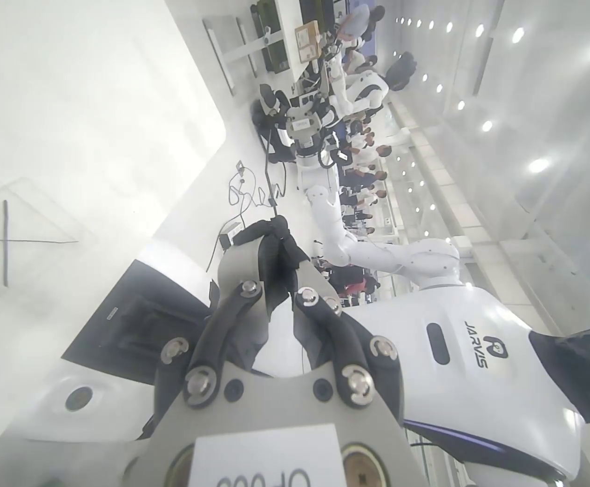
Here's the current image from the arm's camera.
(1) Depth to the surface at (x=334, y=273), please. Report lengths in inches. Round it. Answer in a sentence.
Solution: The camera sees the surface at (x=334, y=273) at a depth of 162 inches.
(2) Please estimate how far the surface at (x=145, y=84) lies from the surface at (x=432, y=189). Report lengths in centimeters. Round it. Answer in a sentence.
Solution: From the surface at (x=145, y=84) to the surface at (x=432, y=189) it is 677 centimeters.
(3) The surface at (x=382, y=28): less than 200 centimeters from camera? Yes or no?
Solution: No.
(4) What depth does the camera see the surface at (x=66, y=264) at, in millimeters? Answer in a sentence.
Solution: The distance from the camera to the surface at (x=66, y=264) is 254 millimeters.
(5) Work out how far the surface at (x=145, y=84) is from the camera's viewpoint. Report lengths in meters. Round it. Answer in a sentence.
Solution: The surface at (x=145, y=84) is at a depth of 0.37 meters.
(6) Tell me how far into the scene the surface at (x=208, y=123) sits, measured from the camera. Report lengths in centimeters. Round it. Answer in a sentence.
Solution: The distance from the camera to the surface at (x=208, y=123) is 54 centimeters.
